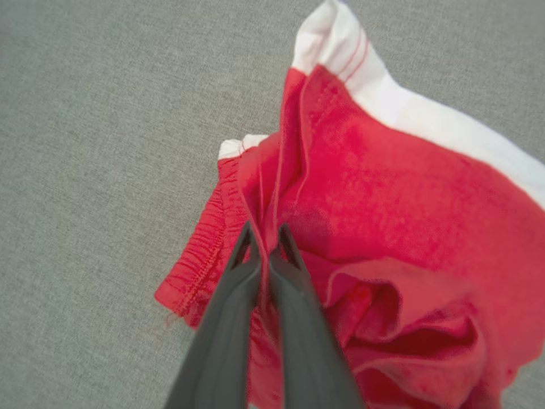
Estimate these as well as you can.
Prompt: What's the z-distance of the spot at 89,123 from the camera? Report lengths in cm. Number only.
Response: 18.2

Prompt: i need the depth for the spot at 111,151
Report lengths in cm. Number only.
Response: 17.9

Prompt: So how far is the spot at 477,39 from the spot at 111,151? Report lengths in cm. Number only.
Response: 25.9

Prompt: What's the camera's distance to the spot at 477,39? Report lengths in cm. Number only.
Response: 19.3

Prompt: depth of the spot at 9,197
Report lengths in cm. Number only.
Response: 17.9

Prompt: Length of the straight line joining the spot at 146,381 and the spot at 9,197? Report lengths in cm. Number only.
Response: 15.7

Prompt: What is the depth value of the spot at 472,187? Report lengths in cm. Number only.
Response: 15.8

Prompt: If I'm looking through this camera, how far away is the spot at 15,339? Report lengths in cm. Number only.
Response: 17.2

